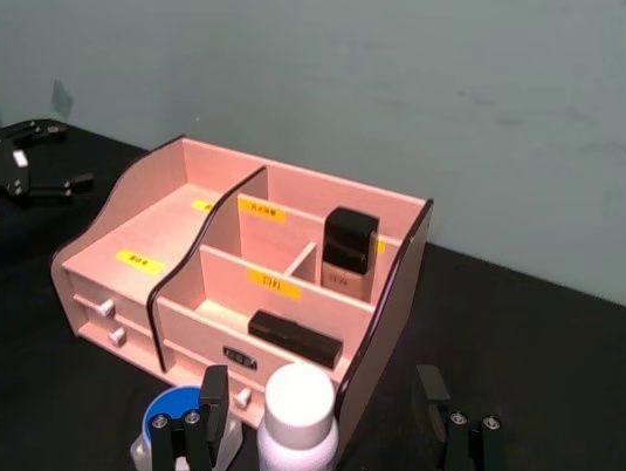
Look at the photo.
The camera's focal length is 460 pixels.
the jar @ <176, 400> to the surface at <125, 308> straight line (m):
0.101
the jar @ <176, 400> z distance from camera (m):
0.322
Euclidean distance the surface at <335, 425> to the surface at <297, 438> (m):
0.029
